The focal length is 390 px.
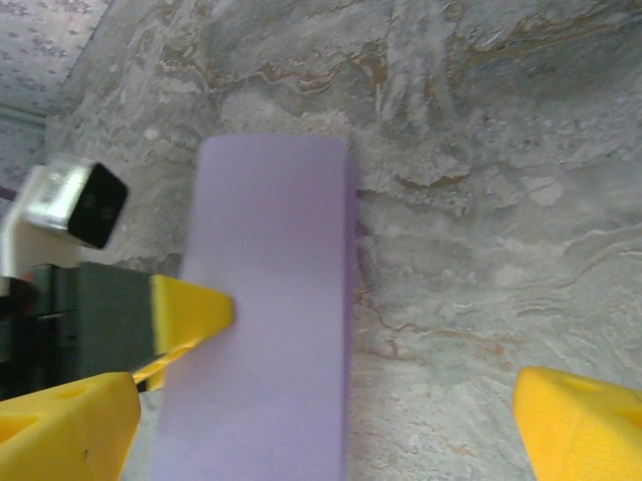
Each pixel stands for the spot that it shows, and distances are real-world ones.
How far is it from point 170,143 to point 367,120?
24.5 centimetres

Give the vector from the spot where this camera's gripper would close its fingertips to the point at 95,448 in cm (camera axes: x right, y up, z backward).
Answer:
(-4.6, -0.6, 1.6)

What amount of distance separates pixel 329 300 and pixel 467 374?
7.1 cm

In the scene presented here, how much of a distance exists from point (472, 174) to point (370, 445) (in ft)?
0.487

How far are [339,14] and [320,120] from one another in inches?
2.70

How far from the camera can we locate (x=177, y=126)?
38.4cm

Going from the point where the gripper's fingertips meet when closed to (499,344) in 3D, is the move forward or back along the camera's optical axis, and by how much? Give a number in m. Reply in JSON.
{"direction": "forward", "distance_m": 0.075}

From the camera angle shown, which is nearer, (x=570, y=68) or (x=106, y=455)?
(x=106, y=455)

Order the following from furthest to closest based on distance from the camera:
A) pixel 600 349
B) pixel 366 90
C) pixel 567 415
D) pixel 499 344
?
pixel 366 90 → pixel 499 344 → pixel 600 349 → pixel 567 415

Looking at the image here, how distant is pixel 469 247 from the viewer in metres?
0.180

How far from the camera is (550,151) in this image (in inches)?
6.32

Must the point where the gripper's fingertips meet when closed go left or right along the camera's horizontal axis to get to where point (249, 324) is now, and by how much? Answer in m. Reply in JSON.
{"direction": "left", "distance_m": 0.034}

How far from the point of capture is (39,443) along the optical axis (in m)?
0.063

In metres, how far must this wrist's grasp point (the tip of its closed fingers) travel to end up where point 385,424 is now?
0.128

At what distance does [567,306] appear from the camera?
0.499ft

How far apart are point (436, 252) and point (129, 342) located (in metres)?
0.143

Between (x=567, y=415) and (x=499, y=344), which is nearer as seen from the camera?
(x=567, y=415)

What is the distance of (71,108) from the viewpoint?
0.645 metres

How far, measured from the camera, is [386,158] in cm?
21.5

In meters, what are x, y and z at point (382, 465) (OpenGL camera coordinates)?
(0.031, -0.116, -0.201)

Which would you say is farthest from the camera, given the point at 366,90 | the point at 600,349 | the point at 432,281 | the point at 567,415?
the point at 366,90

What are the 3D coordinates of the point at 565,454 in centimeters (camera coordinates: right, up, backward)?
(4.8, -4.2, -7.6)

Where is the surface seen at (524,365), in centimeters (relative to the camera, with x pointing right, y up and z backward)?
(8.3, -5.1, -16.0)

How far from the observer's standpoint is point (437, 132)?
0.196 metres

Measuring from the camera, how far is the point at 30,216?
0.650 ft

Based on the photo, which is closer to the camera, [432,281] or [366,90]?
[432,281]

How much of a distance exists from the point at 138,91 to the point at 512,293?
1.516ft
